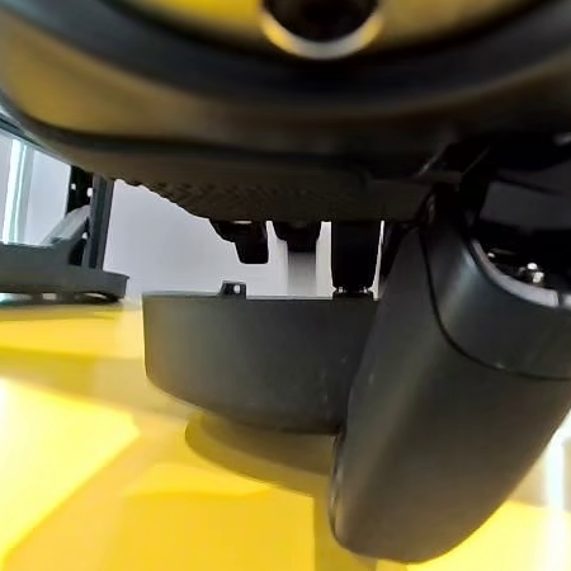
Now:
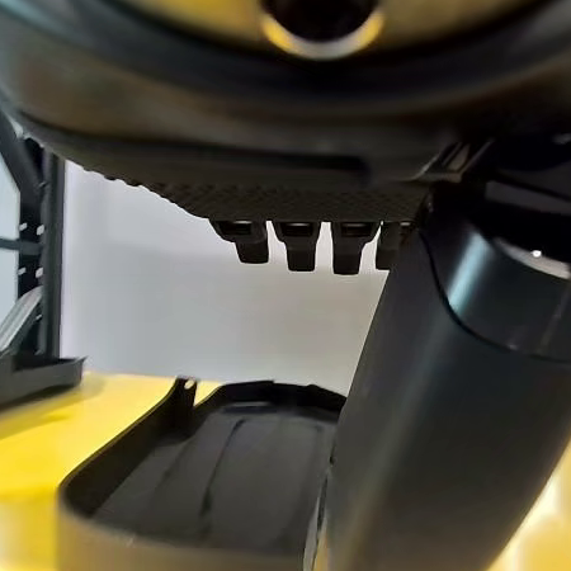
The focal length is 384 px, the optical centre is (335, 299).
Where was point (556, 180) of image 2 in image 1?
on the gripper
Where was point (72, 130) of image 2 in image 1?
on the gripper
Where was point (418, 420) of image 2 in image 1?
on the gripper
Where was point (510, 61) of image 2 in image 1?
on the gripper
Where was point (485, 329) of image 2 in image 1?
on the gripper
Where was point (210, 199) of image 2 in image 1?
on the gripper
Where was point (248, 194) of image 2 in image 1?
on the gripper
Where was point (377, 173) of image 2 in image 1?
on the gripper
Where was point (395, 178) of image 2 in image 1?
on the gripper
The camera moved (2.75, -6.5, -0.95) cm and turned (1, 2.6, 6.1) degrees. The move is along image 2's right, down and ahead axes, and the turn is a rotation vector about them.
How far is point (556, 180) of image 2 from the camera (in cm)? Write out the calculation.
Match in image 1: it moves with the camera, so can't triangulate
Depth ≈ 5.8 cm
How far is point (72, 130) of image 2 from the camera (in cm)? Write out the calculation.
Match in image 1: it moves with the camera, so can't triangulate
Depth ≈ 5.9 cm
